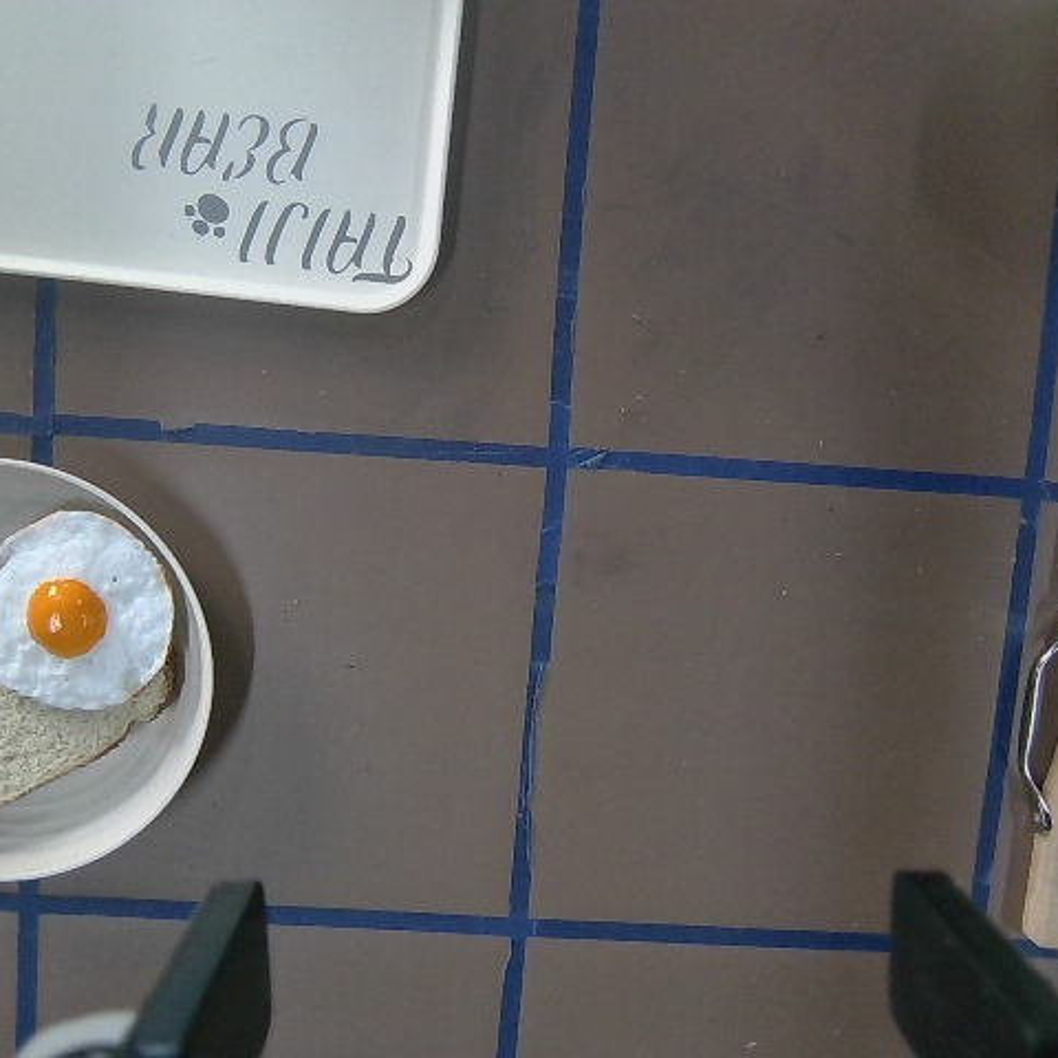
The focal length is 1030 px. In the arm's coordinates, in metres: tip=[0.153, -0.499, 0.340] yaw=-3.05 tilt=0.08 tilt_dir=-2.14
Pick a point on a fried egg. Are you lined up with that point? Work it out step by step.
Fried egg: at (73, 600)
Where the gripper would land: (494, 623)
Error right in the image ≈ -0.186 m
Error up in the image ≈ 0.020 m
Image right, in the arm's axes = (cos(yaw), sin(yaw)) = (cos(-3.05), sin(-3.05)) = (-0.996, -0.091)
Image up, in the arm's axes = (-sin(yaw), cos(yaw)) = (0.091, -0.996)
Move = error right · image right + error up · image up = -0.186 · (-0.996, -0.091) + 0.020 · (0.091, -0.996) = (0.187, -0.003) m
New position = tip + move = (0.153, -0.499) + (0.187, -0.003) = (0.340, -0.502) m
Length of the move = √(0.187² + (-0.003)²) = 0.187 m
Lined up (within 0.02 m)? 0.187 ≥ 0.02, so no
